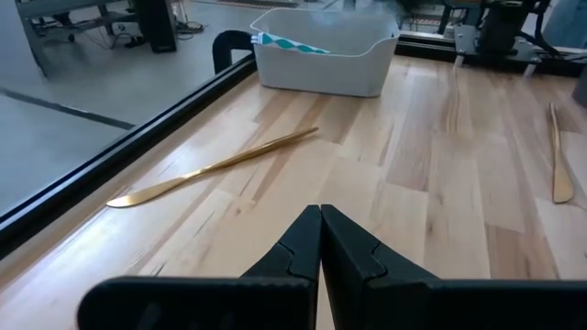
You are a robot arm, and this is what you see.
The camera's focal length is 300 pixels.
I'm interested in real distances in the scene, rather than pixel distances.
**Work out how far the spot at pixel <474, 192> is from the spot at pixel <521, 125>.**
approx. 16.8 cm

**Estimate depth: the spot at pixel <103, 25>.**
approx. 323.2 cm

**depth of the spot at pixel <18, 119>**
approx. 204.5 cm

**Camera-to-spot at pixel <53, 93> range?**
approx. 236.6 cm

